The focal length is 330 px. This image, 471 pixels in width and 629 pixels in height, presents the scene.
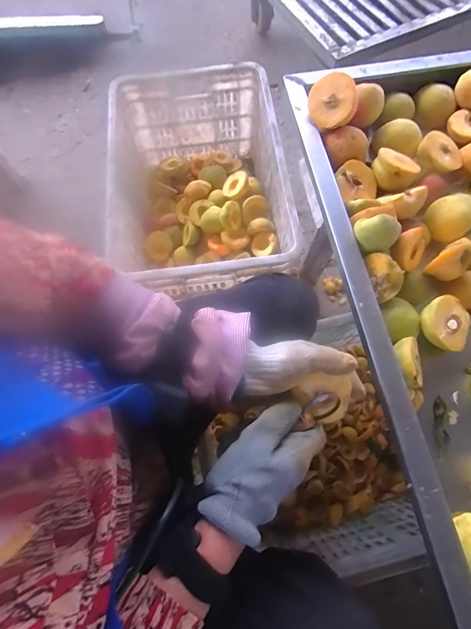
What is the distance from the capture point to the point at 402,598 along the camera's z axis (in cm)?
63.4

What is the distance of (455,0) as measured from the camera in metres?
1.025

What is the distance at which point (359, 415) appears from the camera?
68.8 cm

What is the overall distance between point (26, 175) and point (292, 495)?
1180 millimetres

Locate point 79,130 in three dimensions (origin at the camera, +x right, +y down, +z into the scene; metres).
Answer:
(-0.515, -0.608, 1.084)

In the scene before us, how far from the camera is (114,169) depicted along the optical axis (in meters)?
0.676

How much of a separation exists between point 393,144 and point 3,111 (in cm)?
132.4

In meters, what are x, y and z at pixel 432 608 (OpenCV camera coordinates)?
(0.359, 0.536, 0.609)

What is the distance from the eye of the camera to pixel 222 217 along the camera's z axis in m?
0.717

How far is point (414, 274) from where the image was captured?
16.76 inches

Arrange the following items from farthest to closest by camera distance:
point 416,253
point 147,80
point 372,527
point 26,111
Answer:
point 26,111 → point 147,80 → point 372,527 → point 416,253

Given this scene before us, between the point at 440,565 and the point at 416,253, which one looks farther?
the point at 416,253

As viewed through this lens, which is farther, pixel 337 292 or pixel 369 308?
pixel 337 292

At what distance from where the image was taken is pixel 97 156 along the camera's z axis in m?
1.073

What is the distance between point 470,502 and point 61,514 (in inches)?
15.55

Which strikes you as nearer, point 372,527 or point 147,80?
point 372,527

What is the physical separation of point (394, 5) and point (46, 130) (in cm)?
116.9

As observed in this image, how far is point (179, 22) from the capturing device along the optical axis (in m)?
1.294

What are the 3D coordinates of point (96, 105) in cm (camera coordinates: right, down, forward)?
(-47.2, -71.0, 111.2)

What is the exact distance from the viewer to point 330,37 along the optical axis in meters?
0.951

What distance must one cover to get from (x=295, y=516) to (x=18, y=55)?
1.790 metres

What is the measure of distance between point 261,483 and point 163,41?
159.8 cm

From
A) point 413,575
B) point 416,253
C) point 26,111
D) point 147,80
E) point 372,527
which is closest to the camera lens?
point 416,253
